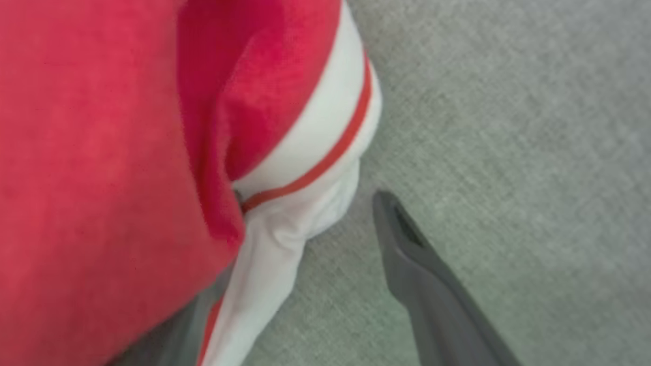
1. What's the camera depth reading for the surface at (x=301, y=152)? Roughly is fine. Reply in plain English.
The depth of the surface at (x=301, y=152) is 73 millimeters.
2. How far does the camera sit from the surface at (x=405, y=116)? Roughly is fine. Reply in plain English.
The distance between the lens and the surface at (x=405, y=116) is 94 millimeters.
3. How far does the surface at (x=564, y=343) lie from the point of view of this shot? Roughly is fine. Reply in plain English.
The image puts the surface at (x=564, y=343) at a depth of 112 millimeters.
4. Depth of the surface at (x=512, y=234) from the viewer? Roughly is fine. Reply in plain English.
The camera depth at the surface at (x=512, y=234) is 103 millimeters.
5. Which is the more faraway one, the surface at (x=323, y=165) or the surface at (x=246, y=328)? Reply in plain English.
Depth comparison of the surface at (x=323, y=165) and the surface at (x=246, y=328): the farther is the surface at (x=246, y=328).
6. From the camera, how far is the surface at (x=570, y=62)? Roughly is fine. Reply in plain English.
The distance between the lens and the surface at (x=570, y=62) is 94 millimeters.
